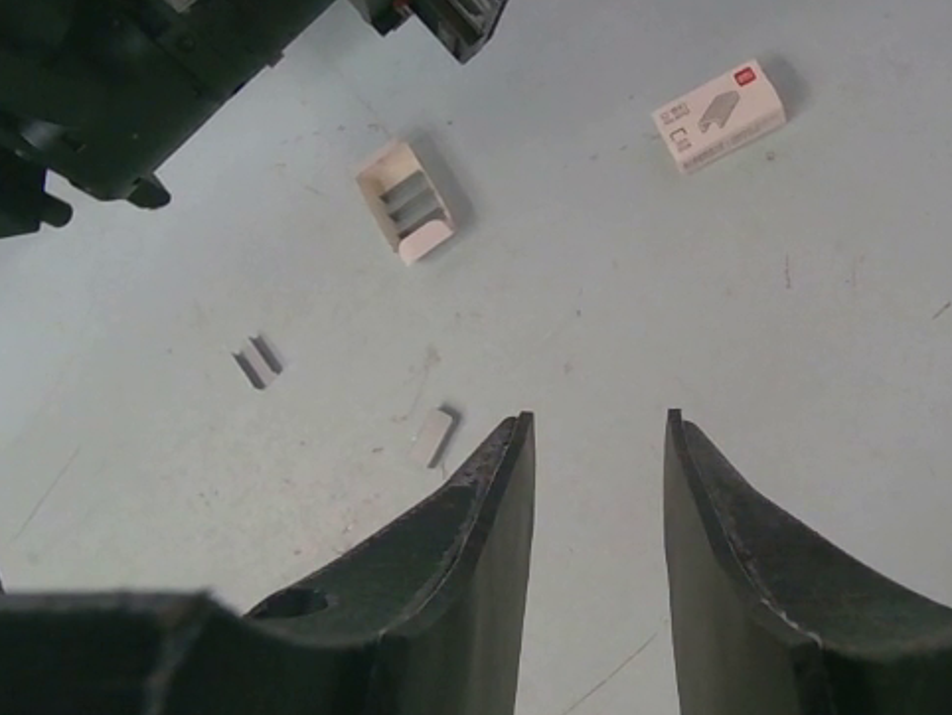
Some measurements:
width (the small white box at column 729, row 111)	1.3 inches.
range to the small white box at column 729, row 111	15.3 inches.
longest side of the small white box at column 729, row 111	2.1 inches.
